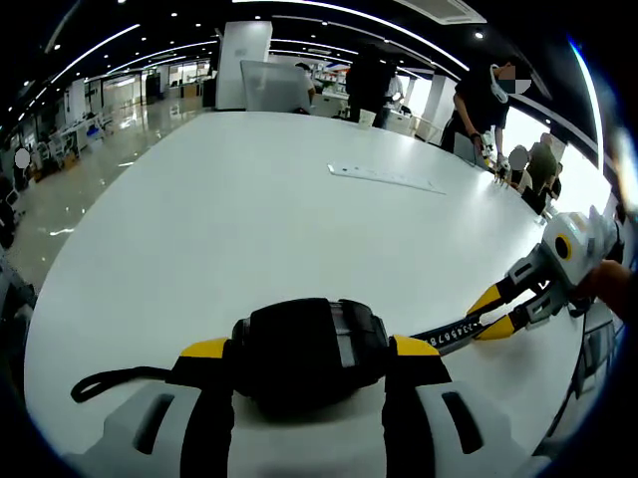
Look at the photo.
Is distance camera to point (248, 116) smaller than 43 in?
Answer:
yes
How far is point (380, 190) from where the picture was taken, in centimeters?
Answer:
38.2 cm
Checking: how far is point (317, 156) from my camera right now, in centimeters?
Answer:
45.7 cm
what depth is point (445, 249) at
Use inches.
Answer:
11.3 in
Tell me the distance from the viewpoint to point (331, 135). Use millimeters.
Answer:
621 mm
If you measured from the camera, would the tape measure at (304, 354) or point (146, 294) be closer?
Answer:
the tape measure at (304, 354)
